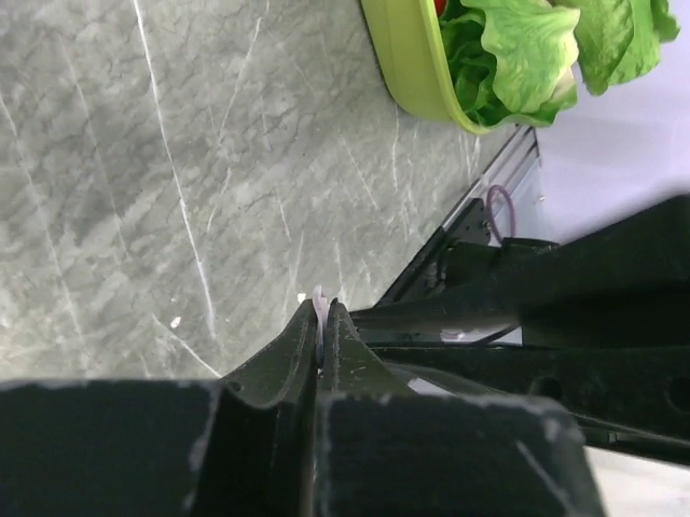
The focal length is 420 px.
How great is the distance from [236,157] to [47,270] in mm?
133

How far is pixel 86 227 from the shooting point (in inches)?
9.15

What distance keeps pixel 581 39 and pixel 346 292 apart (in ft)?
1.08

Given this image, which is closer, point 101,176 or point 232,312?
point 101,176

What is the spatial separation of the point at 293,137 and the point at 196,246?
0.11 metres

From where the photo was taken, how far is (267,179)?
0.31 m

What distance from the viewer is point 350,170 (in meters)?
0.37

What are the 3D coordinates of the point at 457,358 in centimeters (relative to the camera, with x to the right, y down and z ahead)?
(3.7, 3.1, 13.7)

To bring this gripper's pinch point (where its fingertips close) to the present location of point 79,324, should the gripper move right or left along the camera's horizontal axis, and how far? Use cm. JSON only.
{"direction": "left", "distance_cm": 14.4}

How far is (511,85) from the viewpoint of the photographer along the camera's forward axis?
317 mm

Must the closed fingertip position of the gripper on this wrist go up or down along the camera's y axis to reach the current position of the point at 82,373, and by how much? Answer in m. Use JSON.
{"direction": "down", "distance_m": 0.047}

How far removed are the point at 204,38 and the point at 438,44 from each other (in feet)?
0.54

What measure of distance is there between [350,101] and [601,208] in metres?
0.50

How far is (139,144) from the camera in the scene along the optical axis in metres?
0.25

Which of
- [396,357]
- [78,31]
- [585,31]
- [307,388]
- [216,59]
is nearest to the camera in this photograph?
[307,388]

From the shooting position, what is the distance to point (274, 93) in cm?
30.6

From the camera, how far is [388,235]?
1.385 feet

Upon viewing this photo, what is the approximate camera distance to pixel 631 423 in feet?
0.33

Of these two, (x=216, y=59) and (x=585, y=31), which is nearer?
(x=216, y=59)

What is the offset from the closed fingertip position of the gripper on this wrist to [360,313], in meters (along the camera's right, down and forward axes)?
(0.013, 0.003, 0.016)

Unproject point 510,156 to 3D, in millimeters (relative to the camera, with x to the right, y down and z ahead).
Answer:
(234, -147, 590)

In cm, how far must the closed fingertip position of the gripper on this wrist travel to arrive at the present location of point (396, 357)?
3.0

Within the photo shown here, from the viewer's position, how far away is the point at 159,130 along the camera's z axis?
0.829 feet

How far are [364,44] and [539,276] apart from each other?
0.31 metres

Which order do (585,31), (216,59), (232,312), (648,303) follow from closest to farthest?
(648,303), (216,59), (232,312), (585,31)

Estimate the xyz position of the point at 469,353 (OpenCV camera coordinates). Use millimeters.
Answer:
(40, 30, 135)

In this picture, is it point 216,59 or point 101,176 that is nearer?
point 101,176
